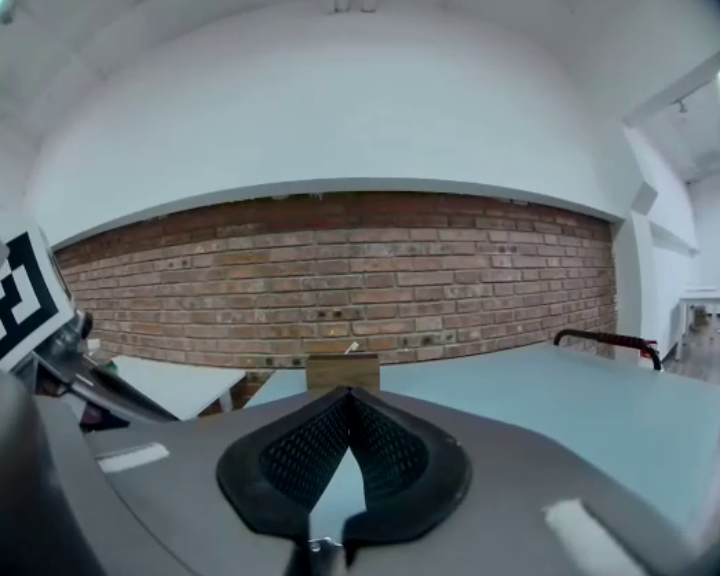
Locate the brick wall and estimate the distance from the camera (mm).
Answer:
(348, 283), 747 millimetres
